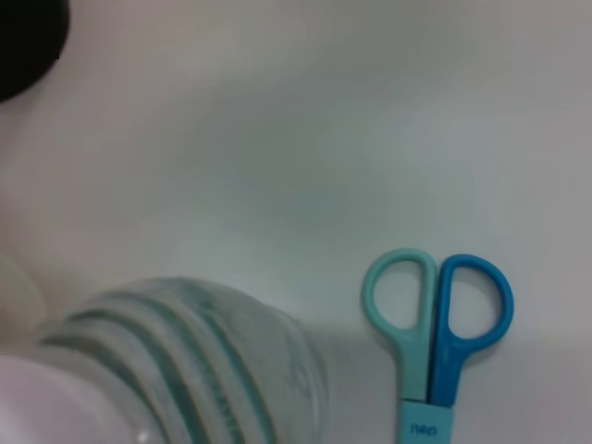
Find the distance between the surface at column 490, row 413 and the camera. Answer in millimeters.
It's 203 millimeters away.
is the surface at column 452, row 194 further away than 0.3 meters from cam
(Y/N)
N
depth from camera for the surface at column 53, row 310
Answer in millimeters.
227 millimeters or so.
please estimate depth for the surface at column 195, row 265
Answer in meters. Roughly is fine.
Around 0.23 meters.
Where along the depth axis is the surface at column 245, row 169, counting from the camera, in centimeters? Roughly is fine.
Looks like 23 centimeters.
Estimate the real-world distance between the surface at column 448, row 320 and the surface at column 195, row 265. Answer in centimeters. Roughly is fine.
Approximately 10 centimeters.
